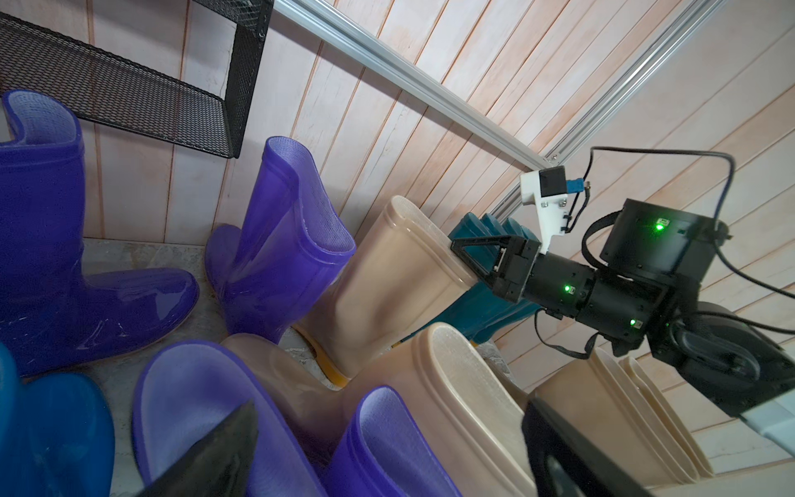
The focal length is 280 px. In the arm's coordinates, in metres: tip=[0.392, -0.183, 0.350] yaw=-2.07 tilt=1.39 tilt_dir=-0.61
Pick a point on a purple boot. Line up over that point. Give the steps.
Purple boot: at (73, 318)
Going straight down, the gripper lands at: (322, 467)
Gap right in the image ≈ -0.209 m
Gap up in the image ≈ 0.132 m
Image right, in the arm's axes = (cos(yaw), sin(yaw)) = (cos(-2.07), sin(-2.07)) = (-0.479, -0.878)
Image up, in the arm's axes = (-sin(yaw), cos(yaw)) = (0.878, -0.479)
Move = gap right * image right + gap up * image up = -0.209 * (-0.479, -0.878) + 0.132 * (0.878, -0.479) = (0.216, 0.120) m
Goal = tip + move = (0.392, -0.183) + (0.216, 0.120) = (0.608, -0.063) m
Length of the move = sqrt(0.216^2 + 0.120^2) = 0.247 m
Already lined up (within 0.02 m)? 0.247 >= 0.02, so no
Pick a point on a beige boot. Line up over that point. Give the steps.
Beige boot: at (404, 276)
Going straight down, the gripper lands at: (322, 467)
Gap right in the image ≈ 0.087 m
Gap up in the image ≈ 0.214 m
Image right, in the arm's axes = (cos(yaw), sin(yaw)) = (cos(-2.07), sin(-2.07)) = (-0.479, -0.878)
Image up, in the arm's axes = (-sin(yaw), cos(yaw)) = (0.878, -0.479)
Move = gap right * image right + gap up * image up = 0.087 * (-0.479, -0.878) + 0.214 * (0.878, -0.479) = (0.146, -0.179) m
Goal = tip + move = (0.392, -0.183) + (0.146, -0.179) = (0.538, -0.362) m
Length of the move = sqrt(0.146^2 + (-0.179)^2) = 0.231 m
Already lined up (within 0.02 m)? 0.231 >= 0.02, so no
